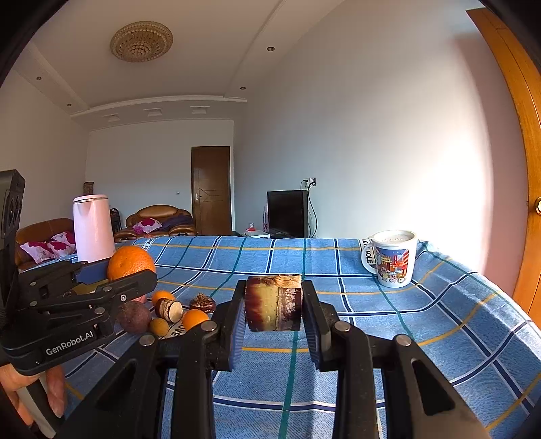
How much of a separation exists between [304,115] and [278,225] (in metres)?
1.185

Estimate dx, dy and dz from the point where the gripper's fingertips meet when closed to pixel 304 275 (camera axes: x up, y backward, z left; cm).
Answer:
(-5.5, -30.7, -6.7)

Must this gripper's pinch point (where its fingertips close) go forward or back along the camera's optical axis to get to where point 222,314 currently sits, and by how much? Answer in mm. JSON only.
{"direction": "back", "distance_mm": 46}

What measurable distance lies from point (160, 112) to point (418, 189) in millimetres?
4495

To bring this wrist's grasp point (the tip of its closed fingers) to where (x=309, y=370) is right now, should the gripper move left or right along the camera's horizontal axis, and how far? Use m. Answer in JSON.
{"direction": "right", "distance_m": 0.036}

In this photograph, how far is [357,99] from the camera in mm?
1186

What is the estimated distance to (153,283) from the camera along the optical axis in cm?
14.0

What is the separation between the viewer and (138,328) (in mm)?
210

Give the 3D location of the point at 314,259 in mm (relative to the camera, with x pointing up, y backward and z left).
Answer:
(-61, -468, -95)

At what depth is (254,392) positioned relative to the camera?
0.489 feet

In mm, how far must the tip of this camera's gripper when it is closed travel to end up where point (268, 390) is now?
112

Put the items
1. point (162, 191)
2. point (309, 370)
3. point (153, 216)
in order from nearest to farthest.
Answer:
point (309, 370)
point (153, 216)
point (162, 191)

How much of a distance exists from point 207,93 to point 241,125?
40.25 inches

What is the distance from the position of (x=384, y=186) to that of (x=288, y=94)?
5.574ft

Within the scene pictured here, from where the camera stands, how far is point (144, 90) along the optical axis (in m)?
2.429

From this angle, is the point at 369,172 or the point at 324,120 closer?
the point at 369,172

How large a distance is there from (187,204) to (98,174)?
2.279 m

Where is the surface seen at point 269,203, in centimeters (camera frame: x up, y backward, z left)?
(33.0, -236.2, 4.1)

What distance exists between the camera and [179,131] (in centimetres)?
387.0

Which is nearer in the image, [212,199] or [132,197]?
[132,197]

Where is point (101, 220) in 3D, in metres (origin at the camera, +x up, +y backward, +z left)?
(0.033, -0.432, 0.475)

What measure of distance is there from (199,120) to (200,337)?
4990 mm

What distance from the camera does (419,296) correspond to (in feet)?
0.930

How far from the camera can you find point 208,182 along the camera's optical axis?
14.420 ft

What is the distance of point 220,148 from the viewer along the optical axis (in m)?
4.390

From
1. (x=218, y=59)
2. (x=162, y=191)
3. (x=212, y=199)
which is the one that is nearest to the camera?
(x=218, y=59)

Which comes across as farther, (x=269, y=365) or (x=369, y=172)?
(x=369, y=172)
